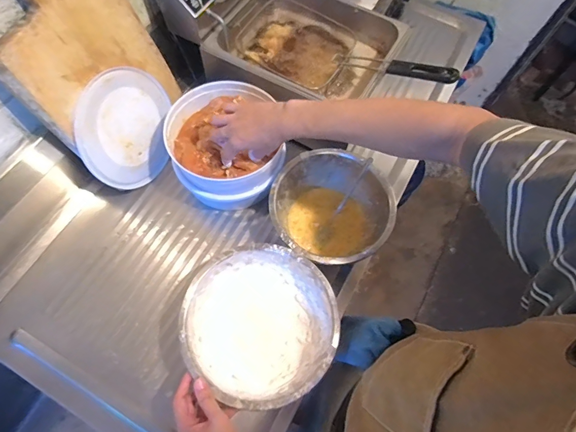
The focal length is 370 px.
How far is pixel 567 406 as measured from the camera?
22.0 centimetres

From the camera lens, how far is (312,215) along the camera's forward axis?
0.72m

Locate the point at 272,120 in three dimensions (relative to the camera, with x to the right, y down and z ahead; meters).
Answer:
(-0.022, -0.136, 0.530)

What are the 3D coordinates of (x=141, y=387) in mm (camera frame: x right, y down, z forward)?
(-231, 271, 585)

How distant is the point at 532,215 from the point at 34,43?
24.82 inches

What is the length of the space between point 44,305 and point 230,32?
0.61 meters

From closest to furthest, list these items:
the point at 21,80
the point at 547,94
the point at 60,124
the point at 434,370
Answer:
the point at 434,370, the point at 21,80, the point at 60,124, the point at 547,94

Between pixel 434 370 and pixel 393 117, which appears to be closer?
pixel 434 370

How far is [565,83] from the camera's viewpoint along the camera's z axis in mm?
1915

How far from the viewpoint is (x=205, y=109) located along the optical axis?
0.71m

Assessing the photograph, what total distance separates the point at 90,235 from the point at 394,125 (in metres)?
0.58

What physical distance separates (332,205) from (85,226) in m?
0.48

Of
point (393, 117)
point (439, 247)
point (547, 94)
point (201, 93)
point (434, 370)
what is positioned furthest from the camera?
point (547, 94)

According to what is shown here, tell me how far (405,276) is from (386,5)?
37.38 inches

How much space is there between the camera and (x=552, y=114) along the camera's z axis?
79.44 inches

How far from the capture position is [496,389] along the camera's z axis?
275mm

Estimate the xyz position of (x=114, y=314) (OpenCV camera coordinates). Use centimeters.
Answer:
(-30.3, 17.3, 64.8)

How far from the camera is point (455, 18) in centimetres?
96.5

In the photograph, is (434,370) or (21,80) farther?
(21,80)

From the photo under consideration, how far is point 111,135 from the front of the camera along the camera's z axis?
2.105ft

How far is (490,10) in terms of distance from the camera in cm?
107.3

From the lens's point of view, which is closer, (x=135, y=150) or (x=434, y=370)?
(x=434, y=370)

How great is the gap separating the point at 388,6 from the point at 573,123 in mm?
1775
